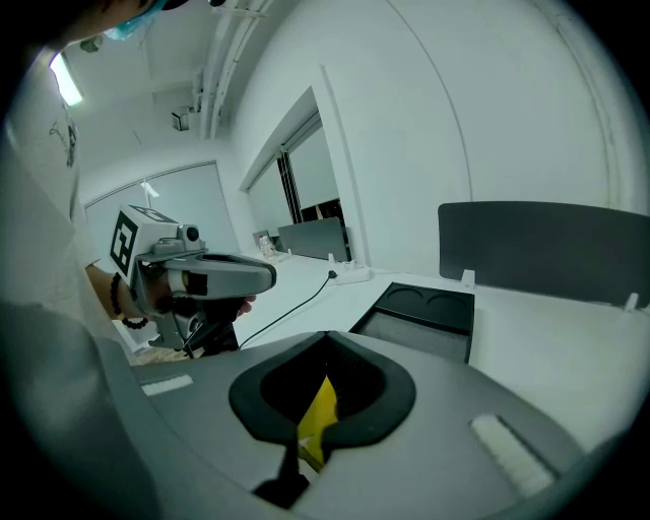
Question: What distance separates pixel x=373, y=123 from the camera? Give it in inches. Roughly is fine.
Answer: 19 in

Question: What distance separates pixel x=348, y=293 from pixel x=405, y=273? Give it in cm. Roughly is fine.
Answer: 24 cm

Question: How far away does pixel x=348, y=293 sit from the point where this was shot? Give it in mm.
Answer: 541 mm

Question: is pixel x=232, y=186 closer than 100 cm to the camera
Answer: No

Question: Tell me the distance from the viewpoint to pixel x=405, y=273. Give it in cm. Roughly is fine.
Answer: 56 cm

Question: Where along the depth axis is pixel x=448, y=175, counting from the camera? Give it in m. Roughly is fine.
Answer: 0.39 m

